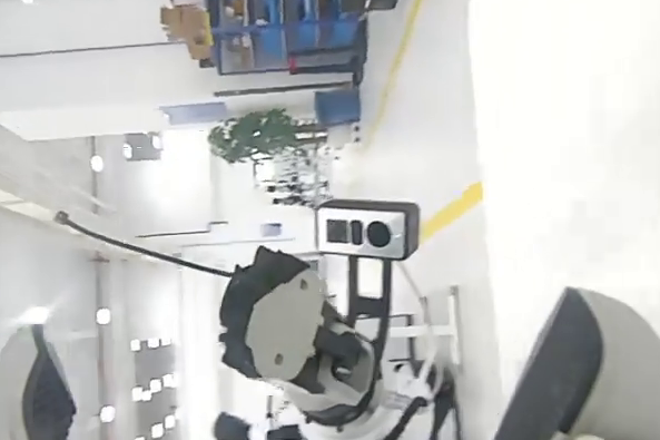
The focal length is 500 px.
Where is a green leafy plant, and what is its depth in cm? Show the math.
Pixel: (260, 134)
Edges: (211, 146), (300, 124)
Apparent size = √((300 − 211)² + (146 − 124)²) = 92 px
Actual size ≈ 112.6 cm
Depth = focal length × actual size ÷ apparent size = 500 × 112.6 ÷ 92 = 612.0 cm
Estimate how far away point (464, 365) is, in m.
2.803
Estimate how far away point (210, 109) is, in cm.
574.3
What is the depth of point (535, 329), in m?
0.427
